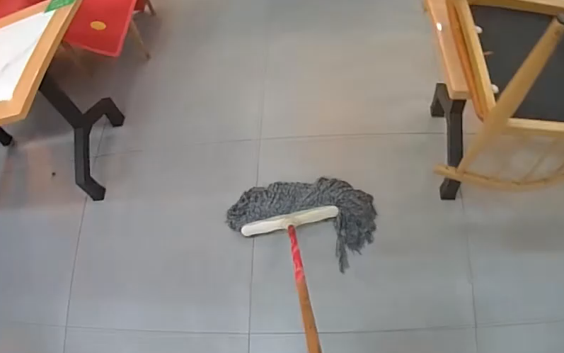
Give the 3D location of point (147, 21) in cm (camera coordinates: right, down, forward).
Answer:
(-72.5, -85.4, 216.0)

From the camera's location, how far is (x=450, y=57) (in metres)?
0.924

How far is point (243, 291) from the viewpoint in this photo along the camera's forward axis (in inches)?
58.10

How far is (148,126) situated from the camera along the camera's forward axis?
1847mm

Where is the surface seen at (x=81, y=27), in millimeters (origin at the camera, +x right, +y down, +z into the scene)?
(-841, -656, 1619)

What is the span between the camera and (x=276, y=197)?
1.583m

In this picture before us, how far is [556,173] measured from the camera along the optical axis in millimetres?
987

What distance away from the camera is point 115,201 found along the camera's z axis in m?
1.688

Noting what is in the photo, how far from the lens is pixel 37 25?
50.99 inches

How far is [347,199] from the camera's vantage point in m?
1.534

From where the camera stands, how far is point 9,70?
1182mm

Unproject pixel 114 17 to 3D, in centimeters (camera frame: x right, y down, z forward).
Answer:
(-70.5, -69.5, 166.3)

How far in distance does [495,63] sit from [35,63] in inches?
51.10
